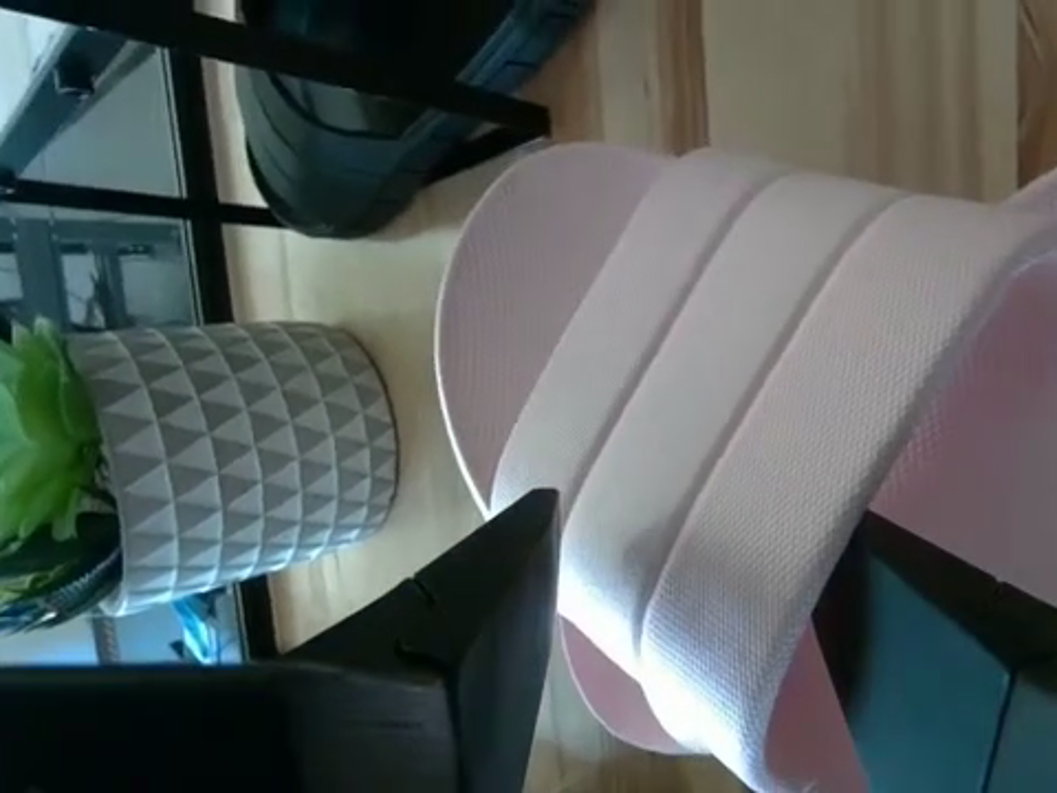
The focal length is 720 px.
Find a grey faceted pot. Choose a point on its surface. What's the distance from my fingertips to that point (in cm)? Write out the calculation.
Where the fingertips would meet: pixel (694, 527), depth ~ 11.0 cm
Grey faceted pot: pixel (243, 410), depth ~ 30.8 cm
Forward = object depth - fingertip depth = 30.8 - 11.0 = 19.8 cm
Right of the fingertips ~ -17.7 cm
Down from the fingertips ~ -1.6 cm
Total distance = sqrt(forward**2 + right**2 + down**2) = sqrt(19.8**2 + (-17.7)**2 + (-1.6)**2) = 26.6 cm
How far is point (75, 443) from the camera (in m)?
0.257
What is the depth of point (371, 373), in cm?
36.2
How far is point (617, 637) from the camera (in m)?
0.100
